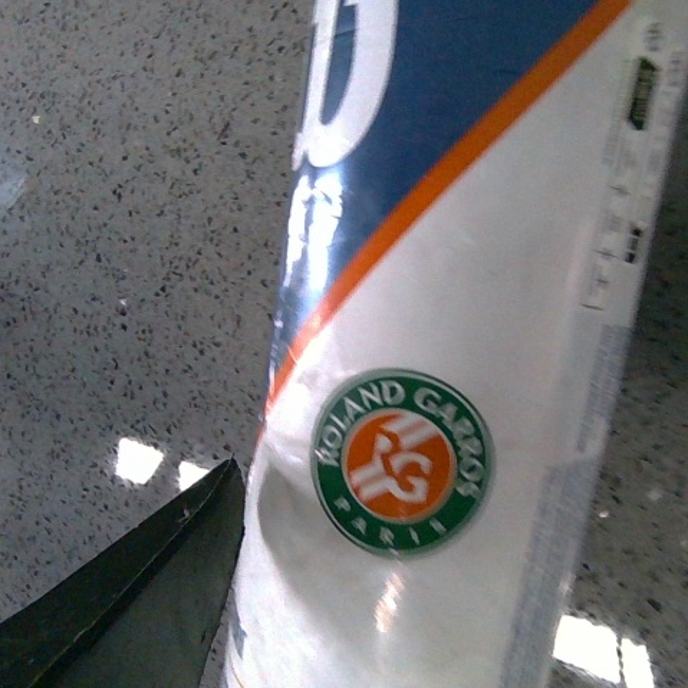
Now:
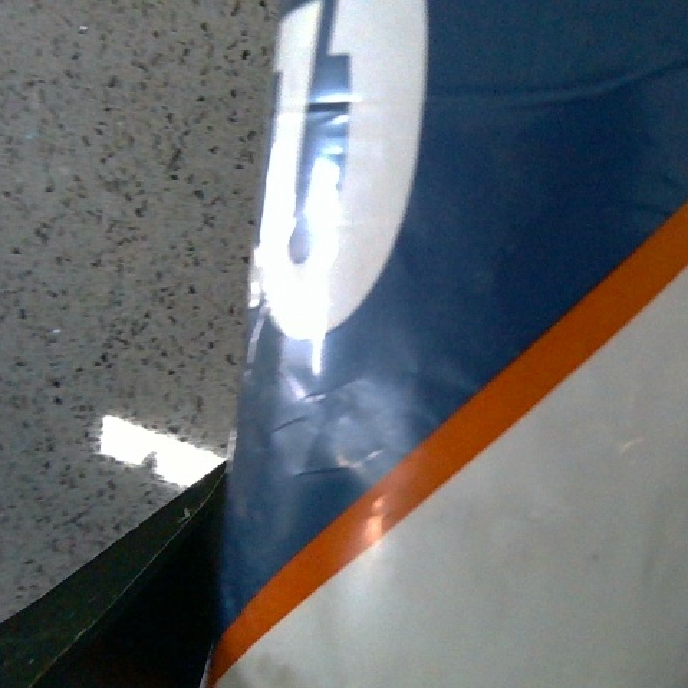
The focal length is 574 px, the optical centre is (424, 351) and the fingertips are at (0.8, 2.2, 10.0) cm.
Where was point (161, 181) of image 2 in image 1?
[213, 147]
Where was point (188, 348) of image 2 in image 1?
[231, 276]
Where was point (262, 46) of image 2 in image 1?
[293, 42]
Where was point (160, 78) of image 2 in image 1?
[215, 69]
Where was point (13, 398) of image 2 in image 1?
[86, 329]
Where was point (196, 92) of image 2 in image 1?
[242, 78]
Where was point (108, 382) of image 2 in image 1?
[165, 309]
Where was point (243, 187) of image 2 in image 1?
[277, 148]
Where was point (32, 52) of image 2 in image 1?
[116, 53]
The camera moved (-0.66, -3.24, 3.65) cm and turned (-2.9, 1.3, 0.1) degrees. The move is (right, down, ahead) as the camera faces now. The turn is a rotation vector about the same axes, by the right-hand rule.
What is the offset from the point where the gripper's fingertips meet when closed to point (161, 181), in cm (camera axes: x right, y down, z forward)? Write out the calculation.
In image 1: (213, 147)
Lens distortion: small
Corrected for the turn = (213, 147) rotated by (2.9, -1.3, -0.1) degrees = (193, 112)
Parallax in y = 112 - 181 = -69 px
Pixels from centre = 112 - 351 = -239 px
Depth = (focal length · move down - pixels from centre · move ahead) / parallax = (574 · (-3.24) - (-239) · 3.65) / (-69) = (-1859.76 - (-872.35)) / (-69) = -987.41 / (-69) = 14.3 cm
Right of the camera = (x - centre x) · depth / focal length = (161 - 424) · 14.3 / 574 = -6.6 cm
Down from the camera = (y - centre y) · depth / focal length = (181 - 351) · 14.3 / 574 = -4.2 cm
From the fingertips = (right, down, depth) - fingertips = (-6.6, -4.2, 14.3) - (0.8, 2.2, 10.0) = (-7.4, -6.4, 4.3) cm
Would the fingertips close on that exact spot? no
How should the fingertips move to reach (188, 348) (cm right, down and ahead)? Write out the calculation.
In image 1: (231, 276)
Lens distortion: small
Corrected for the turn = (231, 276) rotated by (2.9, -1.3, -0.1) degrees = (215, 246)
Parallax in y = 246 - 348 = -102 px
Pixels from centre = 246 - 351 = -105 px
Depth = (focal length · move down - pixels from centre · move ahead) / parallax = (574 · (-3.24) - (-105) · 3.65) / (-102) = (-1859.76 - (-383.25)) / (-102) = -1476.51 / (-102) = 14.5 cm
Right of the camera = (x - centre x) · depth / focal length = (188 - 424) · 14.5 / 574 = -6.0 cm
Down from the camera = (y - centre y) · depth / focal length = (348 - 351) · 14.5 / 574 = -0.1 cm
From the fingertips = (right, down, depth) - fingertips = (-6.0, -0.1, 14.5) - (0.8, 2.2, 10.0) = (-6.8, -2.3, 4.5) cm
Would the fingertips close on that exact spot? no
